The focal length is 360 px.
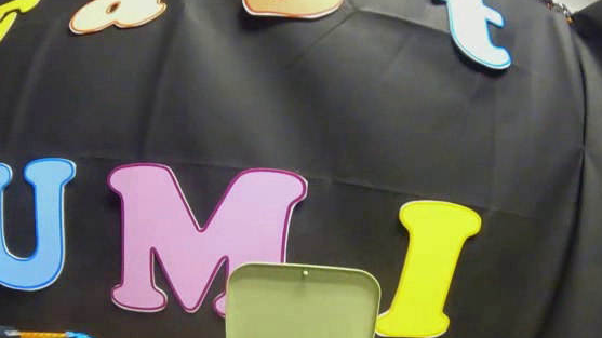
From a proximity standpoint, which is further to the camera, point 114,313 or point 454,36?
point 454,36

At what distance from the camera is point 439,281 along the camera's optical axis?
569mm

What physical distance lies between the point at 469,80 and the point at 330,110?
0.958 ft

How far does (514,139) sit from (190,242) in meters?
0.65

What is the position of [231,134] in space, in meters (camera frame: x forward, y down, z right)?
(0.581, -0.070, -0.116)

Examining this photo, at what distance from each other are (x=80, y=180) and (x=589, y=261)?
100.7 cm

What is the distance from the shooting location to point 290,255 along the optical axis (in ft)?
1.86

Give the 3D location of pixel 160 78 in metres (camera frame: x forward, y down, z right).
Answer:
(0.585, -0.204, -0.252)

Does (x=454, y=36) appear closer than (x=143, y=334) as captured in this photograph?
No

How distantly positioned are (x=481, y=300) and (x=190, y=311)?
0.57 metres

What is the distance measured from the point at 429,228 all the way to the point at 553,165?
0.34 metres

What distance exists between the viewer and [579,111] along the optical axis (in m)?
0.60

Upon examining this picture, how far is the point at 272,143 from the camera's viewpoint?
0.58m

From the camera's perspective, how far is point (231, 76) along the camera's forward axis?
59.5cm

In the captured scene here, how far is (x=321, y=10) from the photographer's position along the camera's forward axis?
614 millimetres

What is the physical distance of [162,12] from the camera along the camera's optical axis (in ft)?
1.98

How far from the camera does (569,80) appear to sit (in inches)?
24.03

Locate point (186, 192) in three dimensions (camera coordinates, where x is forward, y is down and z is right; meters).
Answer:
(0.566, 0.039, -0.193)

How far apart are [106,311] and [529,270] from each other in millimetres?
874

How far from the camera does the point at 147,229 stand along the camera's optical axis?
0.56 meters
